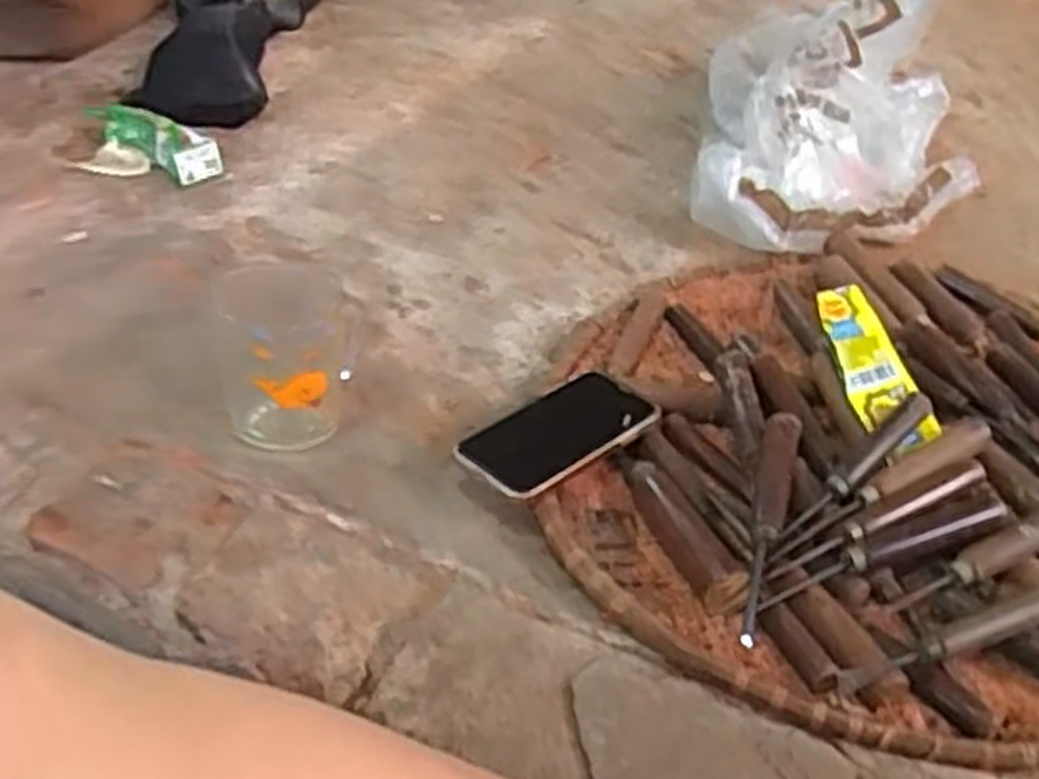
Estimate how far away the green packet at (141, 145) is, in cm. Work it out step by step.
Edges: (99, 137), (225, 168)
Actual size across the line of sight ≈ 12.2 cm
Size in pixels = sqrt((225 - 99)^2 + (168 - 137)^2) = 130 px
Focal length ≈ 990 px
Depth = focal length * actual size / size in pixels = 990 * 12.2 / 130 = 92.9 cm
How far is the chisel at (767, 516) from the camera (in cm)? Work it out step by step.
Edges: (783, 412), (744, 648)
Actual size across the line of sight ≈ 15.1 cm
Size in pixels = sqrt((783 - 744)^2 + (648 - 412)^2) = 239 px
Depth = focal length * actual size / size in pixels = 990 * 15.1 / 239 = 62.5 cm
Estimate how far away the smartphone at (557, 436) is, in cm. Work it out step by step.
Edges: (482, 478), (635, 391)
Actual size across the line of sight ≈ 11.8 cm
Size in pixels = sqrt((635 - 482)^2 + (478 - 391)^2) = 176 px
Depth = focal length * actual size / size in pixels = 990 * 11.8 / 176 = 66.4 cm
